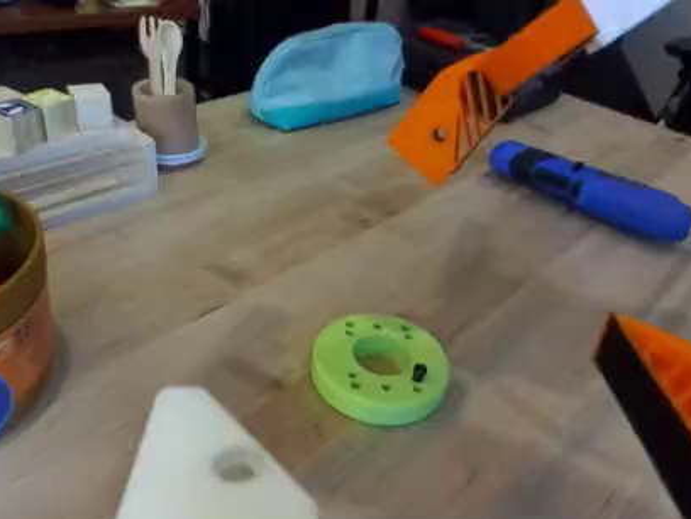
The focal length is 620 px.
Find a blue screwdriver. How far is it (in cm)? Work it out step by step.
Pixel: (632, 206)
Edge pixels: (593, 218), (608, 173)
Size in pixels = √((608 - 593)² + (218 - 173)²) = 47 px
Physical size ≈ 4.4 cm
Distance from the camera = focal length · physical size / size in pixels = 620 · 4.4 / 47 = 58.0 cm
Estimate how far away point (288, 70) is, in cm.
68.4
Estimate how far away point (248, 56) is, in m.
2.264
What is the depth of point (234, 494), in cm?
10.7
